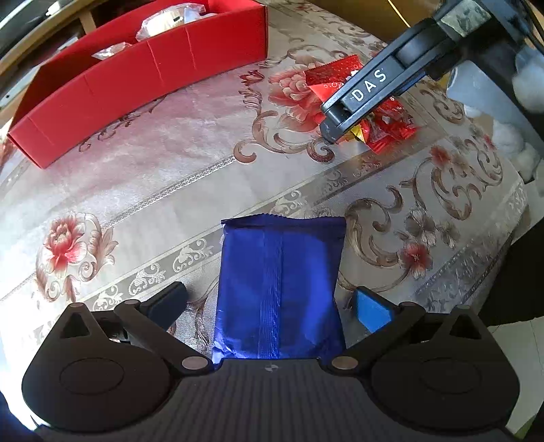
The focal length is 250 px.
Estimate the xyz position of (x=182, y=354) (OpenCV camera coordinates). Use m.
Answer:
(-0.026, 0.036, 0.064)

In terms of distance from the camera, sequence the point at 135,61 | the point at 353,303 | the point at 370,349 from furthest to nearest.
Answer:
the point at 135,61, the point at 353,303, the point at 370,349

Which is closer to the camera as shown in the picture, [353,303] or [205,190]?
[353,303]

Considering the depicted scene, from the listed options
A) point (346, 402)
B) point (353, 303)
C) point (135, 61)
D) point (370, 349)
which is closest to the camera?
point (346, 402)

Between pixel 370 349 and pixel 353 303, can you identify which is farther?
pixel 353 303

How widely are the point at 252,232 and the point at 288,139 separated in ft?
0.281

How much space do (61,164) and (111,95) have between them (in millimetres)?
90

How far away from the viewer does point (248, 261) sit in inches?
5.76

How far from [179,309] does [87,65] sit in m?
0.379

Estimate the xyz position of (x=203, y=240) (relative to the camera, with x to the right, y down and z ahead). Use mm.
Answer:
(-45, 7, 163)

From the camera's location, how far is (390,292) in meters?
0.149

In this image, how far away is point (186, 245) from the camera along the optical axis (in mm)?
162

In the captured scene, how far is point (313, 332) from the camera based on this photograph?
12.9cm

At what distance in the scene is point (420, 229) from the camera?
16.5 cm

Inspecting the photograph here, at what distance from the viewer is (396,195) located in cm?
17.4

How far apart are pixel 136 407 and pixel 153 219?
0.484 ft

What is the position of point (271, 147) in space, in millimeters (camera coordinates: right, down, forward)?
(0, -63, 188)

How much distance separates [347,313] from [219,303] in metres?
0.076

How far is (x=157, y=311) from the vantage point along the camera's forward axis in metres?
0.104

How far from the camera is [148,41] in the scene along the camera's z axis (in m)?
0.154

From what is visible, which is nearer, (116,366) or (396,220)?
(116,366)

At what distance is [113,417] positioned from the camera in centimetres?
3.5

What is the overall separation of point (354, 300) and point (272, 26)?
1.147 feet
